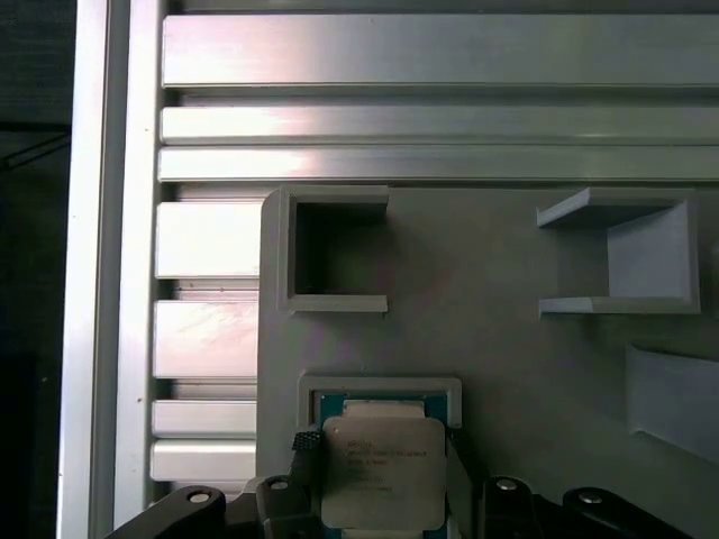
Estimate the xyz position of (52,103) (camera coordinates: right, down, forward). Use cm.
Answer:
(-74.2, -41.5, 107.3)

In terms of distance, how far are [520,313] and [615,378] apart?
44 mm

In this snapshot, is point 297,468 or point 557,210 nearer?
point 297,468

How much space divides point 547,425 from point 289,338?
0.340ft

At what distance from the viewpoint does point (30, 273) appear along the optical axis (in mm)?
1031

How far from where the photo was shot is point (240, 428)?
0.175m

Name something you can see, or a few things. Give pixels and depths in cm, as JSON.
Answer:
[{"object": "grey plastic tray", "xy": [517, 338], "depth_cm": 17.0}, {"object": "cpu", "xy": [382, 471], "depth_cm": 15.0}, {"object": "ribbed aluminium table", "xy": [438, 112], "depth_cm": 18.3}]

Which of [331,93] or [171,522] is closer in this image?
[171,522]

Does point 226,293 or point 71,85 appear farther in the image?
point 71,85

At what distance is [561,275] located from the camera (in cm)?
17.2

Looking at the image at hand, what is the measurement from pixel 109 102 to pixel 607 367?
0.744 ft

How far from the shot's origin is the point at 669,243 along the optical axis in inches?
5.41

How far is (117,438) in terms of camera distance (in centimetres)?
17.5

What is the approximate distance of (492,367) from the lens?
0.170 meters

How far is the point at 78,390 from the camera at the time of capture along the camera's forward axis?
0.579 ft

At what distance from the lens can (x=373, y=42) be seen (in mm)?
185

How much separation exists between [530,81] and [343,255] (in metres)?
0.106

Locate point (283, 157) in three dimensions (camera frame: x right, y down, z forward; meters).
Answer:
(-0.030, -0.048, 0.183)
